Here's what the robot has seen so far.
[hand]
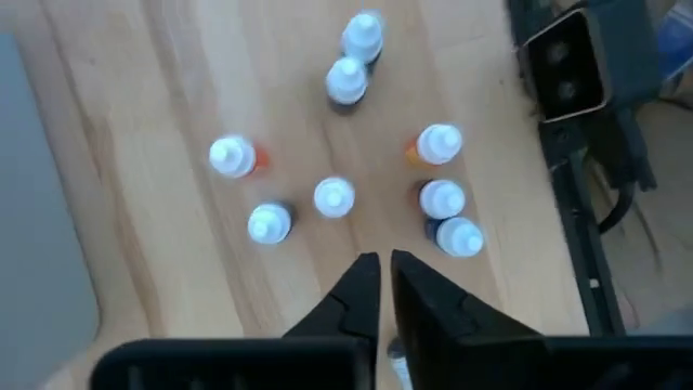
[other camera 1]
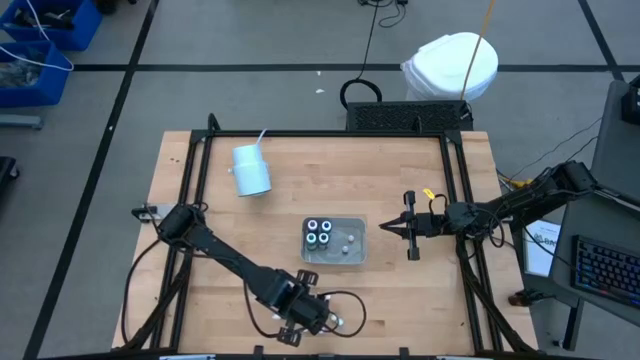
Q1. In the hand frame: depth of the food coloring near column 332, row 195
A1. approximately 0.142 m

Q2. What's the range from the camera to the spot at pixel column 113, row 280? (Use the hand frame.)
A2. approximately 0.185 m

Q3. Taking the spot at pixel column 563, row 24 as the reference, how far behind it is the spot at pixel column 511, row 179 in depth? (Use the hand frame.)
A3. approximately 0.042 m

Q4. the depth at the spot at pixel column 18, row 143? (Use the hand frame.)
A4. approximately 0.177 m

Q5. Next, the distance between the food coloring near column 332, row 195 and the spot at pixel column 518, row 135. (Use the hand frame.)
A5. approximately 0.116 m

